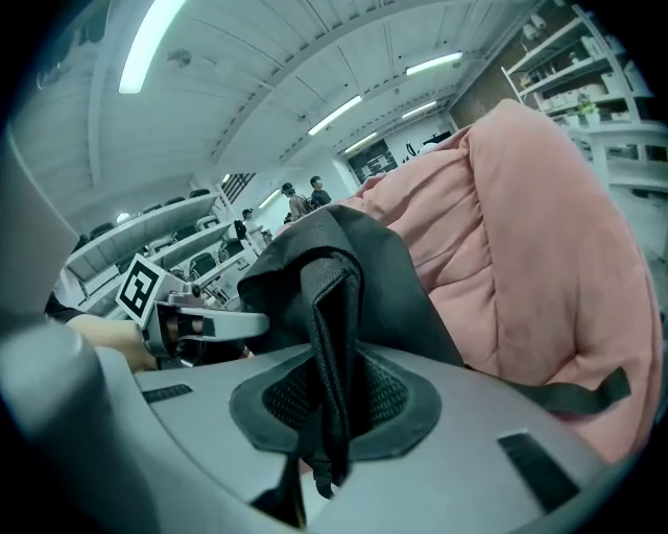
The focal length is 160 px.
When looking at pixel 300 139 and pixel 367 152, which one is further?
pixel 367 152

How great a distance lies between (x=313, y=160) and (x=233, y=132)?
3129 mm

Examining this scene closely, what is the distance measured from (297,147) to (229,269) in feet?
11.918

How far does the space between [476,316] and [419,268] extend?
0.115 m

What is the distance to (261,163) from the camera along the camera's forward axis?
131.92 inches

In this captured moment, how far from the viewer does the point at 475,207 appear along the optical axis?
0.183 metres

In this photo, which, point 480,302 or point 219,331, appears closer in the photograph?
point 219,331

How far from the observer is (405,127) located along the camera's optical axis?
15.804 feet

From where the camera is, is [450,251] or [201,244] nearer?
[450,251]

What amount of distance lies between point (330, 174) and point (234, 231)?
12.523 feet

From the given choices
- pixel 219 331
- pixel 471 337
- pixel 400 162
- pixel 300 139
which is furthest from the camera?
pixel 400 162

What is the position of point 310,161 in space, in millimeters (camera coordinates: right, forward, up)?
(-823, 4531, 3418)

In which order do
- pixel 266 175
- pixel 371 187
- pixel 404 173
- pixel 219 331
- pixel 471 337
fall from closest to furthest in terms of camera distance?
pixel 219 331 < pixel 471 337 < pixel 404 173 < pixel 371 187 < pixel 266 175

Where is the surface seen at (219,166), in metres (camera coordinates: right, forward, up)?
(-2.245, 2.333, 1.935)

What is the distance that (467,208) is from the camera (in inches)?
7.43

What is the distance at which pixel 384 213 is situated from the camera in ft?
0.851

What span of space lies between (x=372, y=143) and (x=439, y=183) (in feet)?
24.930

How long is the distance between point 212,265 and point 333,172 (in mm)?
4438

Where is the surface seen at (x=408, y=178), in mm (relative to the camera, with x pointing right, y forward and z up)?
(121, 229, 146)

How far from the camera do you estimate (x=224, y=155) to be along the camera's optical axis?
219.5 cm

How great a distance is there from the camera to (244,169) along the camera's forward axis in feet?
9.476

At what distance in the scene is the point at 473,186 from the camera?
180 millimetres

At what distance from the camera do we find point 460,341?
187 mm
